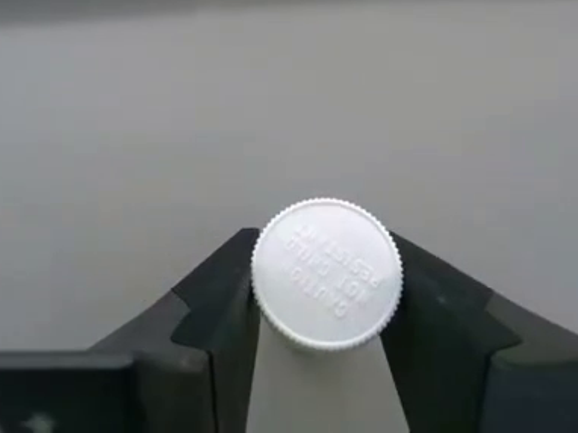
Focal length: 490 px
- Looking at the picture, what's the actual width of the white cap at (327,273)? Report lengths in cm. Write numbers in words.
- three centimetres
